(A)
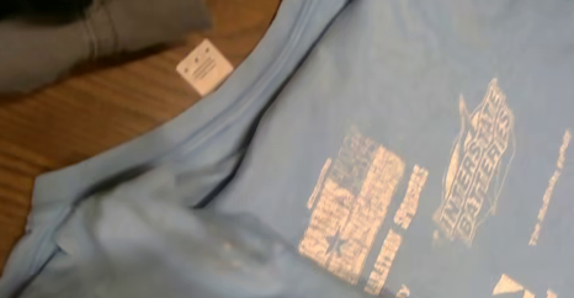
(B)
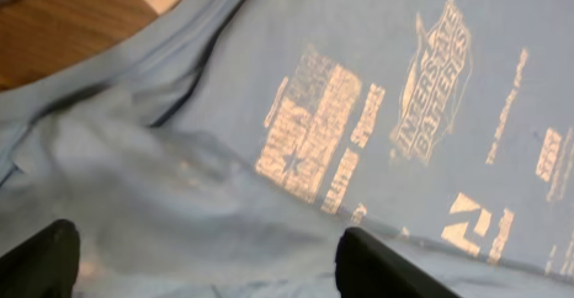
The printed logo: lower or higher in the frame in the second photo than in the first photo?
Higher
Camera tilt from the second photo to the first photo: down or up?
Up
